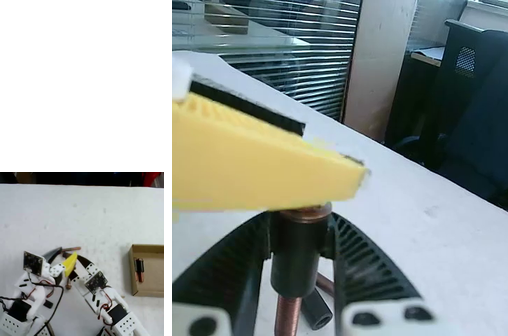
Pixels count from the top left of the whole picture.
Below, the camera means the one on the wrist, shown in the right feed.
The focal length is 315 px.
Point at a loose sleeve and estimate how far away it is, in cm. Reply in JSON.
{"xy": [317, 312], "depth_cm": 24.2}
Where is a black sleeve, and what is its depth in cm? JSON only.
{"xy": [297, 264], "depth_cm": 12.5}
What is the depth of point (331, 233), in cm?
12.1
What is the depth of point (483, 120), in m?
0.611
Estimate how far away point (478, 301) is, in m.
0.308
